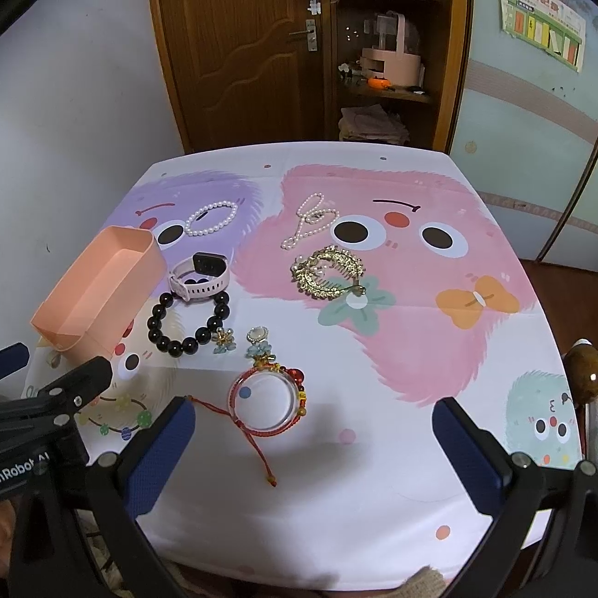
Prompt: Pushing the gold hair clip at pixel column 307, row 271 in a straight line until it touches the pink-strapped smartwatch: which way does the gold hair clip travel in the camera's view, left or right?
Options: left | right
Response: left

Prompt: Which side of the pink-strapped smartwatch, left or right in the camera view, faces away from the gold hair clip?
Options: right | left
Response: left

